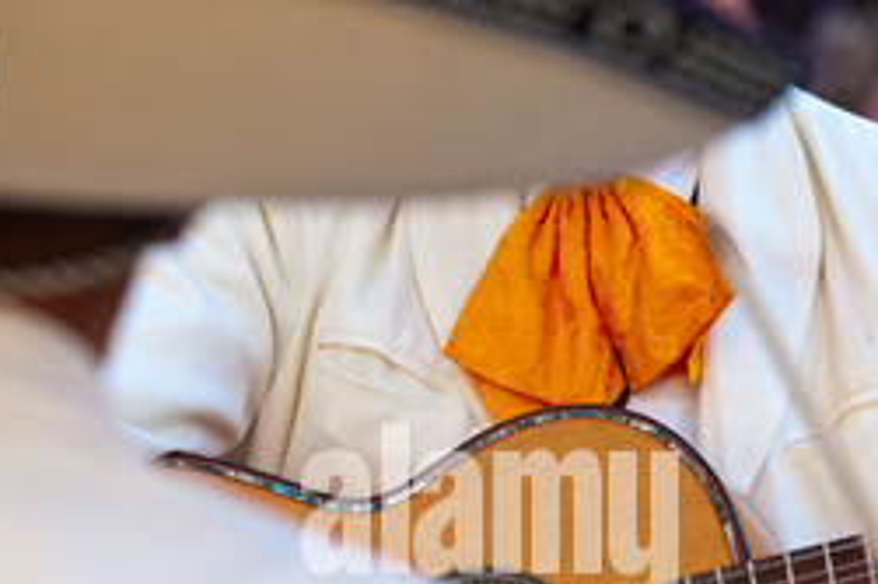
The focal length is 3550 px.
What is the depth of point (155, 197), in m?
1.51
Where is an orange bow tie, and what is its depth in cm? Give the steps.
Location: (589, 298)
Opposite edges: (466, 368), (704, 236)
Span in the image = sqrt((704 - 466)^2 + (368 - 236)^2) = 272 px
True span ≈ 17.7 cm
Depth = focal length * true span / span in the image = 3550 * 17.7 / 272 = 231.0 cm
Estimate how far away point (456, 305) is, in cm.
235.5
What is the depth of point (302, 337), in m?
2.37
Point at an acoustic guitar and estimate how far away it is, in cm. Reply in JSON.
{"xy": [606, 540], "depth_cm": 221.0}
